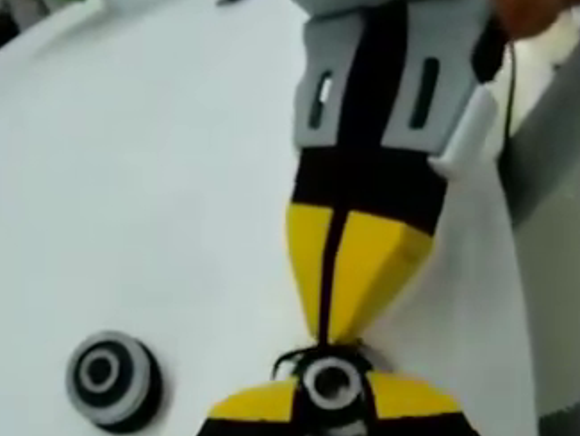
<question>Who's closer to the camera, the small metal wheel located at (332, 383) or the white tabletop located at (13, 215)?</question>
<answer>small metal wheel</answer>
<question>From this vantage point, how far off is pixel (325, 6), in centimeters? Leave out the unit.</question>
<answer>13.3</answer>
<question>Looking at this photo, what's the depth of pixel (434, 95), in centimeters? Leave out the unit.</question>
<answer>10.6</answer>
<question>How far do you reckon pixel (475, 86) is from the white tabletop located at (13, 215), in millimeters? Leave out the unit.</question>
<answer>314</answer>
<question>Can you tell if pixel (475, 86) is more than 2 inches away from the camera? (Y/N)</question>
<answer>Y</answer>
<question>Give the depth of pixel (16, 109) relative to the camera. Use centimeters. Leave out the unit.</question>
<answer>39.9</answer>
